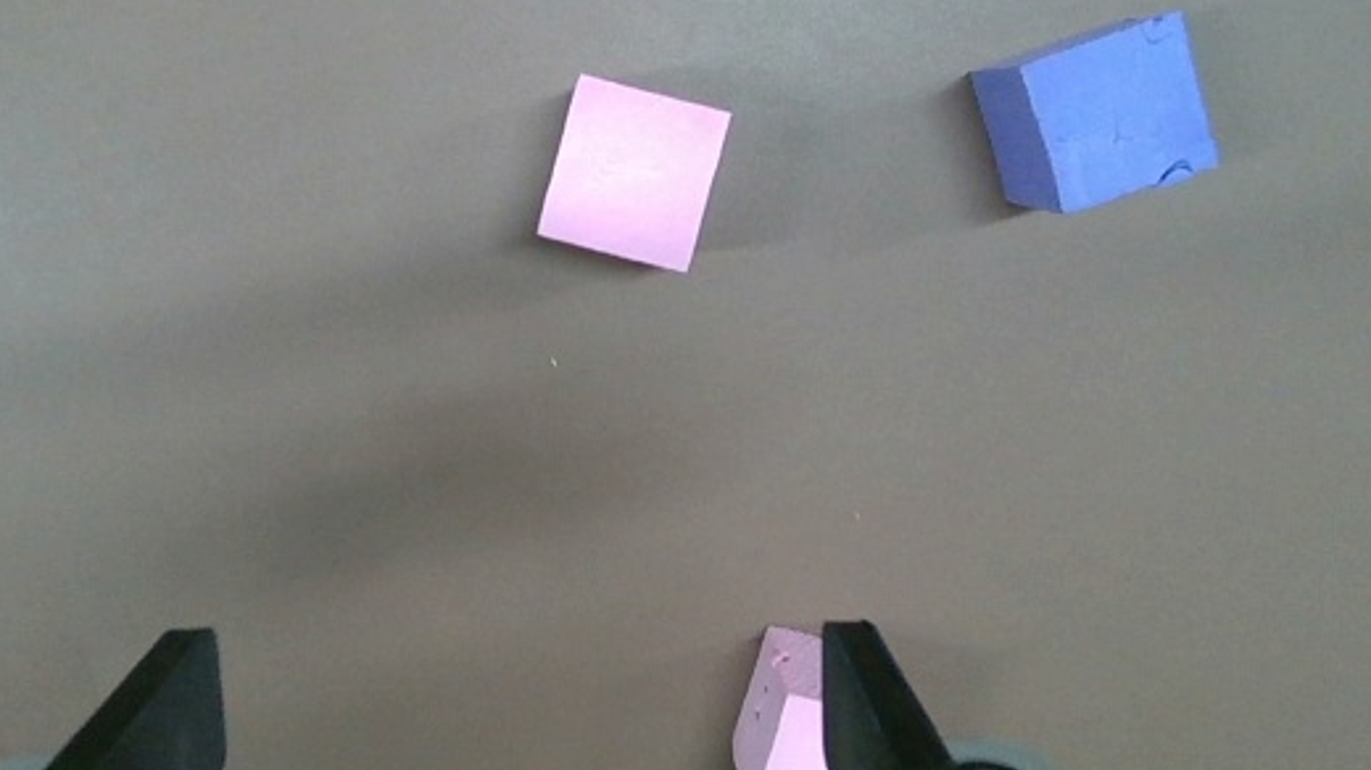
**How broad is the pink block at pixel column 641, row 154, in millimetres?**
57 millimetres

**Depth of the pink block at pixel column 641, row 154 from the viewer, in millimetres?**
381 millimetres

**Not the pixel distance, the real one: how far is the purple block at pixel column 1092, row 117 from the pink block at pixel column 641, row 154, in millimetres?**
166 millimetres

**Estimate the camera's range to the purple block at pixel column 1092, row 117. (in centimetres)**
37.4 centimetres

